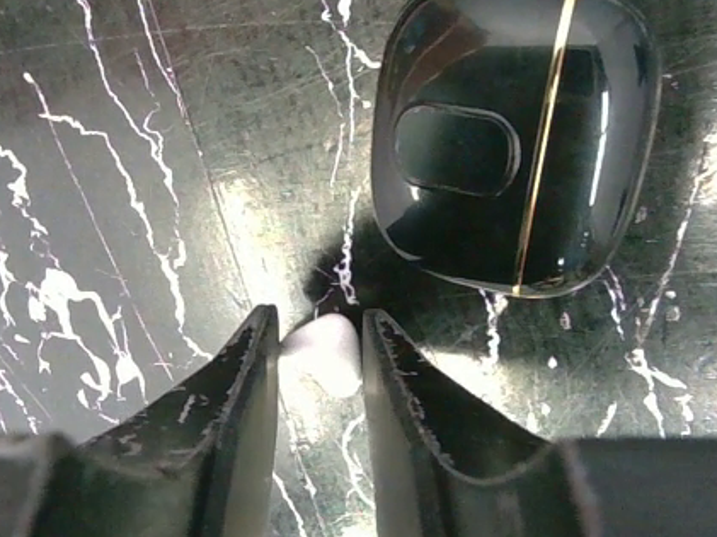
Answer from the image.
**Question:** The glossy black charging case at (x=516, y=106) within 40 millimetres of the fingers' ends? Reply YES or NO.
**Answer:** NO.

